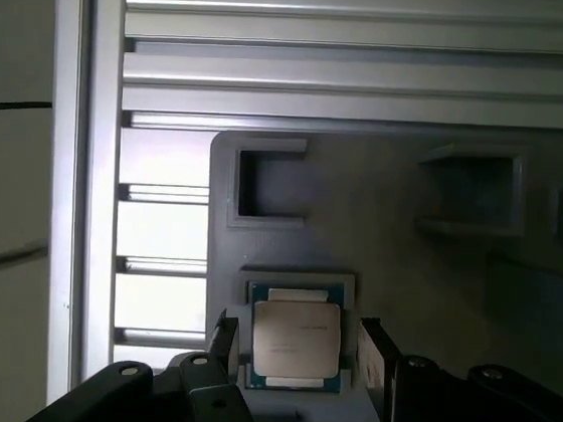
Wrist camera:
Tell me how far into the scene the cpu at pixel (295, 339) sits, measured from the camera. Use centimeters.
about 19.4 cm
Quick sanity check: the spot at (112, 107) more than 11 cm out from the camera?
yep
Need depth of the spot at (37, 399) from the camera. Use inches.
about 41.5 in
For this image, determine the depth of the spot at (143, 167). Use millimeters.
about 212 mm
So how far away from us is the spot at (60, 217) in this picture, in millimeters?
about 212 mm
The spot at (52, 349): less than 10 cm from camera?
nope
